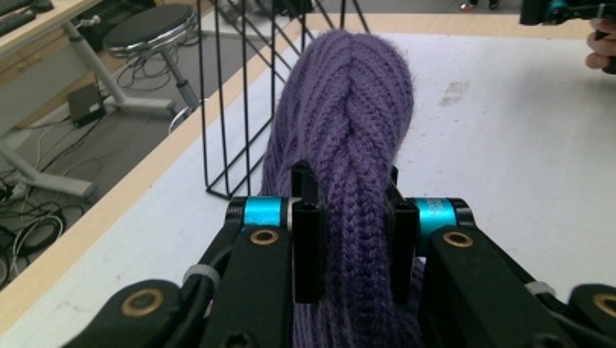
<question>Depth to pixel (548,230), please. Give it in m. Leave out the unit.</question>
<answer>0.26</answer>
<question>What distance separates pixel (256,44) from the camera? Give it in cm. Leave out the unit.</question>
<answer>214</answer>
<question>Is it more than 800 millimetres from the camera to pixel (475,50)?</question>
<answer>No</answer>
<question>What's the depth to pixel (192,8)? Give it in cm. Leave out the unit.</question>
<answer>112</answer>
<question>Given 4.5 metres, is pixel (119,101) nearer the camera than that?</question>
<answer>Yes</answer>
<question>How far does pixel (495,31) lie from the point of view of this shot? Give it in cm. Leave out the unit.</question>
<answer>47</answer>
